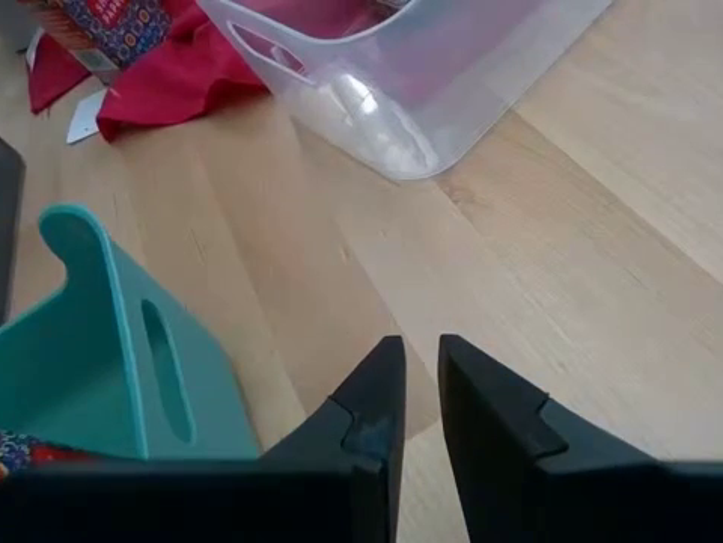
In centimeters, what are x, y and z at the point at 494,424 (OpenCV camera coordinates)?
(1.9, 2.2, 7.0)

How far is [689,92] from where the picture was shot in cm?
18.8

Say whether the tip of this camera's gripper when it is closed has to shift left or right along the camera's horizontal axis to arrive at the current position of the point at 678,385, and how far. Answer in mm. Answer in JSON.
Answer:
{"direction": "right", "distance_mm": 82}

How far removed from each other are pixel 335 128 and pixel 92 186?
0.589 ft

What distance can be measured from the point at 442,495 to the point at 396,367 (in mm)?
90

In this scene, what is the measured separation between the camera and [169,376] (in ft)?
0.51

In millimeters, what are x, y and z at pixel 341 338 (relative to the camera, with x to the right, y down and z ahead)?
(-8, 27, 196)

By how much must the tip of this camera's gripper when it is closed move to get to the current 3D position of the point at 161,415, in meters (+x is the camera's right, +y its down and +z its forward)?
(-0.063, 0.016, 0.012)

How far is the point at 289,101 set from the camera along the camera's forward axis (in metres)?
0.26

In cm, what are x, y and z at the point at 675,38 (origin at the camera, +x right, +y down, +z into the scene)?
(13.4, -9.9, 20.3)

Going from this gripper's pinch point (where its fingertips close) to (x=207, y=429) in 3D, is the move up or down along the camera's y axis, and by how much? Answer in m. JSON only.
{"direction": "down", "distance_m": 0.027}

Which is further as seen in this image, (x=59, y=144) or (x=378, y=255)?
(x=59, y=144)

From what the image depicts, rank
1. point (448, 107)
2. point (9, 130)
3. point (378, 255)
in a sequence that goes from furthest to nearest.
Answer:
point (9, 130) > point (448, 107) > point (378, 255)

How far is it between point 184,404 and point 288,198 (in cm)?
12.8

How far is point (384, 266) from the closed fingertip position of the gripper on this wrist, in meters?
0.10

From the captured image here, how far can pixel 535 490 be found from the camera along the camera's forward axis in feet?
0.19

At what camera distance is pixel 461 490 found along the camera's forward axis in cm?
8.8

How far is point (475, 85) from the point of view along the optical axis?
23.3 cm

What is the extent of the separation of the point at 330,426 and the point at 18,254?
0.32 metres

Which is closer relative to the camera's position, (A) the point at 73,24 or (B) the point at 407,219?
(B) the point at 407,219

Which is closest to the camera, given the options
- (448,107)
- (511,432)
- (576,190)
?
(511,432)

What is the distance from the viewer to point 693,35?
20.0 cm

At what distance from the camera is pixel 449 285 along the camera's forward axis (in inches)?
7.44

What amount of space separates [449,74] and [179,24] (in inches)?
8.32

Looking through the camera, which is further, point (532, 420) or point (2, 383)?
point (2, 383)

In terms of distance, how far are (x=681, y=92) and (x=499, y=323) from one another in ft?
0.39

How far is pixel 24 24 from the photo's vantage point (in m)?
0.46
